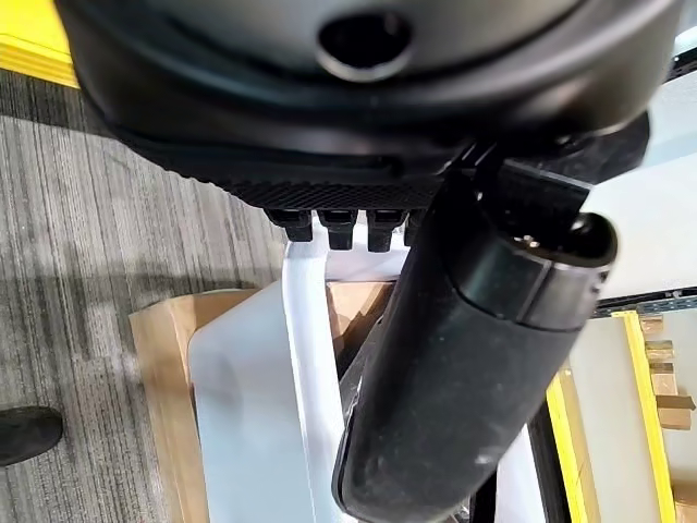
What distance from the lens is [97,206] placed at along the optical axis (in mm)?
523

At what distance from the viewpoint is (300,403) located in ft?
0.816

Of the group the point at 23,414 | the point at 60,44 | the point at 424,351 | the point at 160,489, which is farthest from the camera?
the point at 160,489

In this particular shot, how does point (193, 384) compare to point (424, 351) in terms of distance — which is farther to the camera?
point (193, 384)

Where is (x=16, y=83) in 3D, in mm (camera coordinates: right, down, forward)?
(-515, -286, 468)

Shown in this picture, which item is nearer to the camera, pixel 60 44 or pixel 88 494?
pixel 60 44

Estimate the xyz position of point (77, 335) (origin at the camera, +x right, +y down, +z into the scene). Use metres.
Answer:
(-0.423, 0.087, 0.482)

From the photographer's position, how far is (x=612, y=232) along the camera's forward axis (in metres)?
0.065

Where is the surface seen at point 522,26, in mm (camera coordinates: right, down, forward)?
(19, -30, 39)

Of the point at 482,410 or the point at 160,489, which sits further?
the point at 160,489

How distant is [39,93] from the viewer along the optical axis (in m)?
0.489

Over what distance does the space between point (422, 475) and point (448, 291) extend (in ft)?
0.167

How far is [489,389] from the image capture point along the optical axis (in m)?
0.069

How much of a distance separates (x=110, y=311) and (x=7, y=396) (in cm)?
15.6

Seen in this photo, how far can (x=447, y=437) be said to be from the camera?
3.02 inches

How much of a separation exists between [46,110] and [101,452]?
0.525 m

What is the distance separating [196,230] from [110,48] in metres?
0.659

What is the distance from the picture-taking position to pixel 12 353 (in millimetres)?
430

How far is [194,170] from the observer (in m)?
0.066

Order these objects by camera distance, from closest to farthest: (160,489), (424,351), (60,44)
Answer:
(424,351), (60,44), (160,489)

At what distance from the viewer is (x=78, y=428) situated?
0.467 meters

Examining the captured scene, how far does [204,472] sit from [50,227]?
0.417m

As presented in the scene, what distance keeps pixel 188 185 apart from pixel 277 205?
64.8cm
